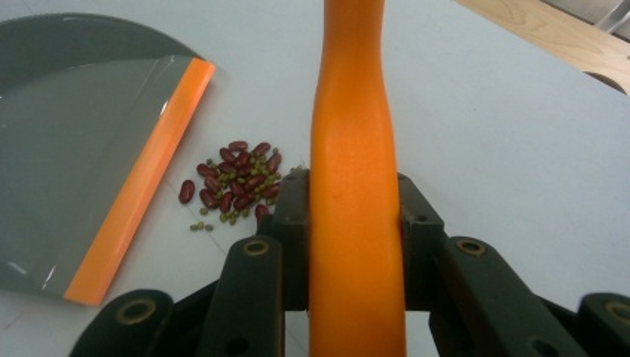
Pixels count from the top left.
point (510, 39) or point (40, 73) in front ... point (40, 73)
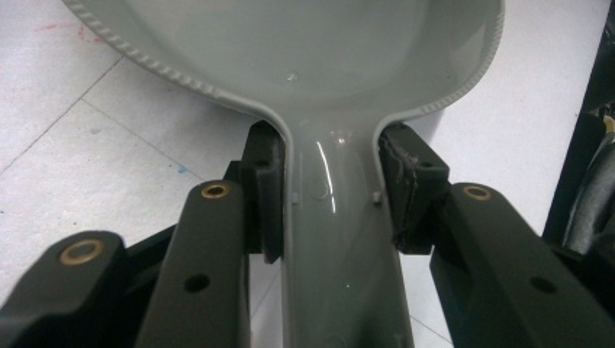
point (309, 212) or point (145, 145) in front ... point (309, 212)
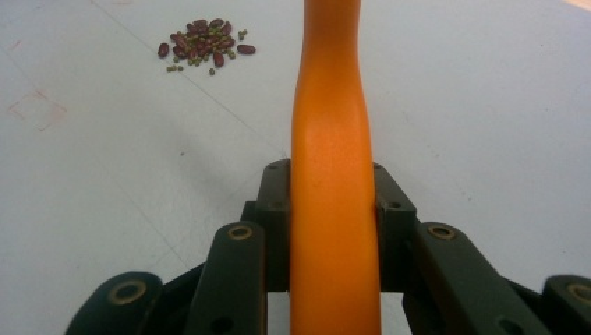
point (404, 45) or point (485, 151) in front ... point (485, 151)
